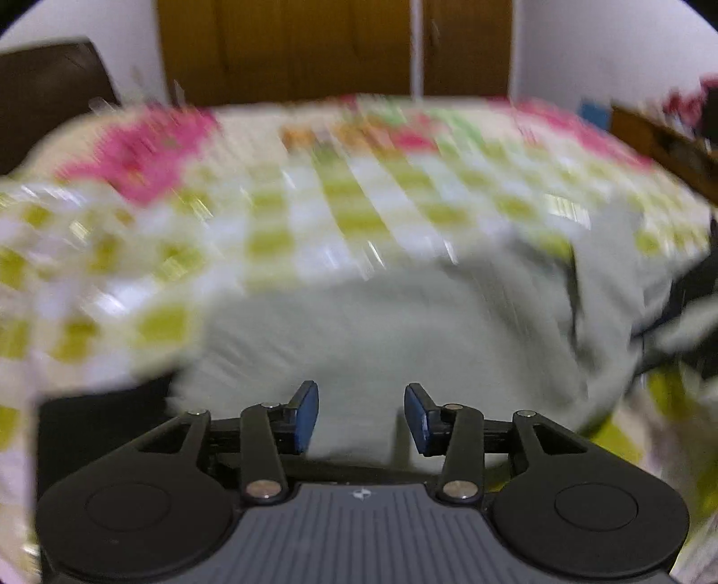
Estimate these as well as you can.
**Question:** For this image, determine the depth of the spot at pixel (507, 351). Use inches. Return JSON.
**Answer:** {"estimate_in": 8.9}

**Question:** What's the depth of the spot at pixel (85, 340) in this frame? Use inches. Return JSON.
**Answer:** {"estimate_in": 9.5}

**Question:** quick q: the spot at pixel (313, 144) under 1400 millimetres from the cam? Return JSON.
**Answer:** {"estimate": true}

